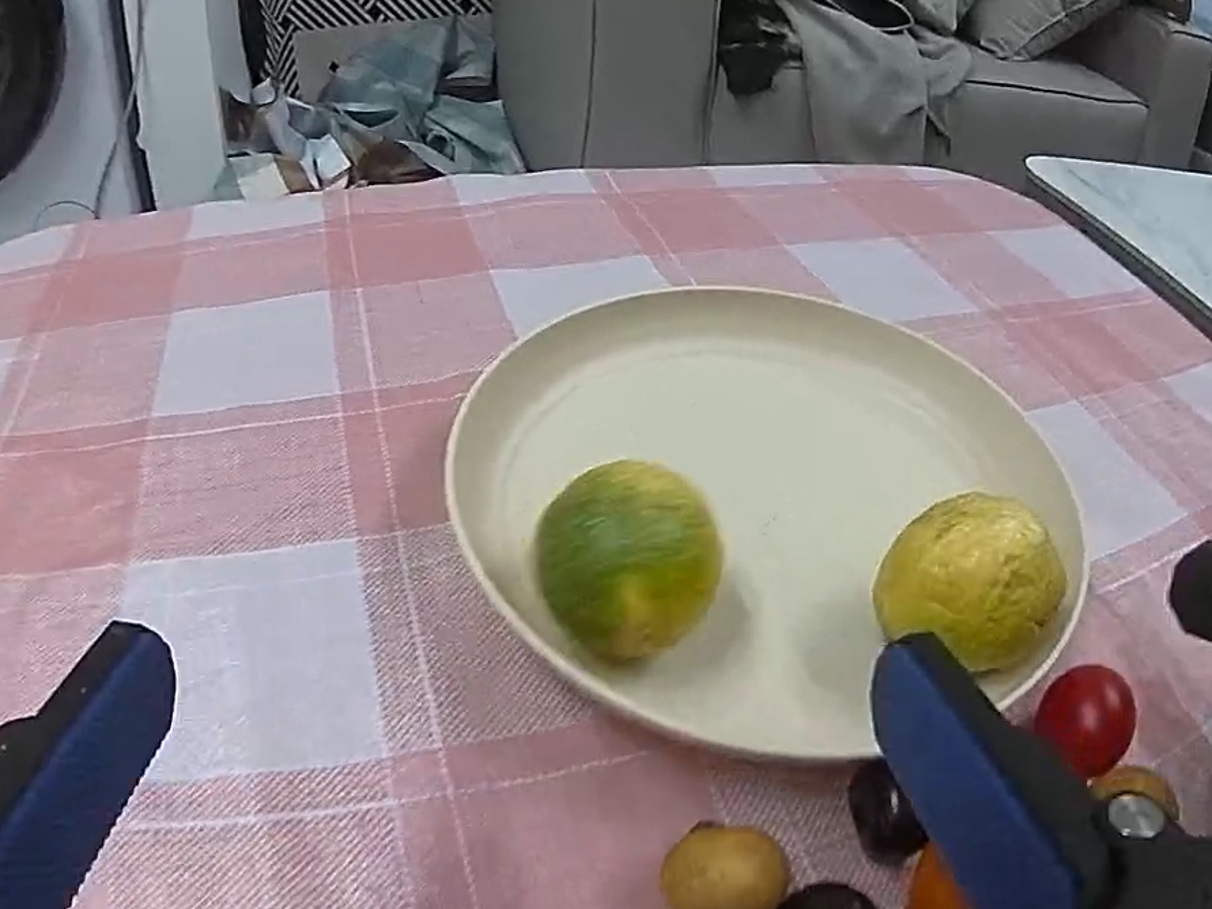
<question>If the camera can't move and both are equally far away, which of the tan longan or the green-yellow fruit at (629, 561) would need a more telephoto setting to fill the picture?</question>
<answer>the tan longan</answer>
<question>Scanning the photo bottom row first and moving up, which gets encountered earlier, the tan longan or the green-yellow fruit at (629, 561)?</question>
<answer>the tan longan</answer>
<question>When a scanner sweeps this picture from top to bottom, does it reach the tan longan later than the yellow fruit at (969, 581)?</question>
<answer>yes</answer>
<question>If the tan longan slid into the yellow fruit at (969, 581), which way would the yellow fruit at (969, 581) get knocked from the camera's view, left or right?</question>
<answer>right</answer>
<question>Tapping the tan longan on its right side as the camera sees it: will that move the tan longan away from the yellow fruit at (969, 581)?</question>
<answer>yes</answer>
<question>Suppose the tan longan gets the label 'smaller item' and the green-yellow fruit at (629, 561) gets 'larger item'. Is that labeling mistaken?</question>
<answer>no</answer>
